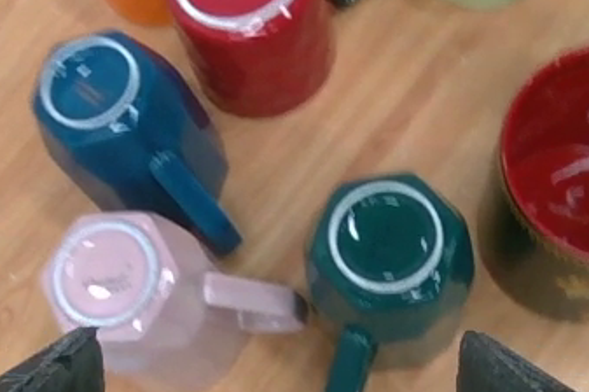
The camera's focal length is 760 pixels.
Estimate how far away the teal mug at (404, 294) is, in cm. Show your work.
True size ~ 6.6 cm
Edge pixels: (315, 305), (469, 287)
Size in the image = sqrt((469 - 315)**2 + (305 - 287)**2) = 155 px
Depth = focal length * true size / size in the image = 760 * 6.6 / 155 = 32.4 cm
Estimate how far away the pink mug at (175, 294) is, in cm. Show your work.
True size ~ 6.6 cm
Edge pixels: (130, 375), (202, 247)
Size in the image = sqrt((202 - 130)**2 + (375 - 247)**2) = 147 px
Depth = focal length * true size / size in the image = 760 * 6.6 / 147 = 34.1 cm
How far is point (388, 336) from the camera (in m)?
0.329
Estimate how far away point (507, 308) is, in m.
0.407
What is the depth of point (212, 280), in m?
0.347
